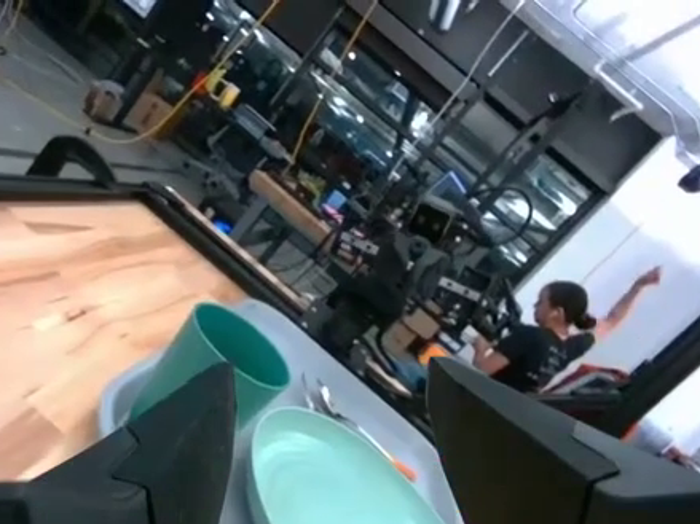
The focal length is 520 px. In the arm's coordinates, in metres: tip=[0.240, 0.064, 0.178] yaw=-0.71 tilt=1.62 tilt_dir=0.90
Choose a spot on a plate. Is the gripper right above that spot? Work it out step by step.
Plate: pixel (346, 520)
Spot straight below the gripper: below the image
Offset right in the image ~ 0.202 m
Offset up in the image ~ 0.270 m
Image right, in the arm's axes = (cos(yaw), sin(yaw)) = (cos(-0.71), sin(-0.71)) = (0.758, -0.652)
Image up, in the arm's axes = (-sin(yaw), cos(yaw)) = (0.652, 0.758)
Move = offset right * image right + offset up * image up = 0.202 * (0.758, -0.652) + 0.270 * (0.652, 0.758) = (0.329, 0.073) m
New position = tip + move = (0.240, 0.064) + (0.329, 0.073) = (0.569, 0.137) m
Length of the move = sqrt(0.329**2 + 0.073**2) = 0.337 m
Lined up (within 0.02 m)? 0.337 >= 0.02, so no
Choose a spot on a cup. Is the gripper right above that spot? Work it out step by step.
Cup: pixel (254, 359)
Spot straight below the gripper: below the image
Offset right in the image ~ 0.039 m
Offset up in the image ~ 0.238 m
Image right, in the arm's axes = (cos(yaw), sin(yaw)) = (cos(-0.71), sin(-0.71)) = (0.758, -0.652)
Image up, in the arm's axes = (-sin(yaw), cos(yaw)) = (0.652, 0.758)
Move = offset right * image right + offset up * image up = 0.039 * (0.758, -0.652) + 0.238 * (0.652, 0.758) = (0.185, 0.155) m
New position = tip + move = (0.240, 0.064) + (0.185, 0.155) = (0.425, 0.219) m
Length of the move = sqrt(0.185**2 + 0.155**2) = 0.241 m
Lined up (within 0.02 m)? 0.241 >= 0.02, so no
